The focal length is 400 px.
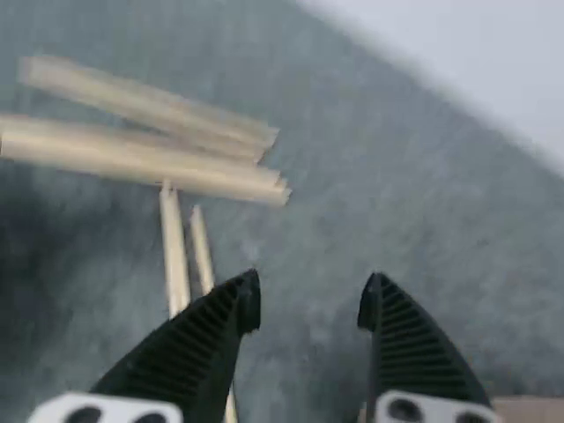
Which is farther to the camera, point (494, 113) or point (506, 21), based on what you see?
point (494, 113)

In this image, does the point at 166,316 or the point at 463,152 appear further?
the point at 463,152

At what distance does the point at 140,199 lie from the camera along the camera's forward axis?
0.873 feet

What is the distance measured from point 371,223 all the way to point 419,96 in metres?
0.160

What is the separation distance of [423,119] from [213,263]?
0.243 metres

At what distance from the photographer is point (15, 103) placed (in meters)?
0.274

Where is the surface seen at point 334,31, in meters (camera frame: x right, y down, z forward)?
(0.044, -0.183, 0.403)

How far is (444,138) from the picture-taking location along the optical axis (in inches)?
14.66

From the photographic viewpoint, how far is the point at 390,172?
1.104 feet

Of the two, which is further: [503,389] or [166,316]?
[503,389]

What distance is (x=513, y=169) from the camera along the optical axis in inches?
14.91

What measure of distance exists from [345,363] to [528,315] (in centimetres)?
15.9

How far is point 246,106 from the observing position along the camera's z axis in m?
0.328

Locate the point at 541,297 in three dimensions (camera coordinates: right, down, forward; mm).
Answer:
(201, 68, 319)

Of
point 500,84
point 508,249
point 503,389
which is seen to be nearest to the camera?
point 503,389

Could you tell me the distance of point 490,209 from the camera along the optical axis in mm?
347

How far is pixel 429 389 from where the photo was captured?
0.079m

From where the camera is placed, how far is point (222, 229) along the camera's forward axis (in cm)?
27.2

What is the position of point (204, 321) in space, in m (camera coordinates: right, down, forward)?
(-0.022, 0.028, 0.101)

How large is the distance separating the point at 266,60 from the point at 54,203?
21.2 cm

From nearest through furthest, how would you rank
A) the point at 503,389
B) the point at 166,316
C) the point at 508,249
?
1. the point at 166,316
2. the point at 503,389
3. the point at 508,249

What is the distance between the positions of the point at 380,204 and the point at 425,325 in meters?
0.225

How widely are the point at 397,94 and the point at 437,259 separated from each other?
168 millimetres
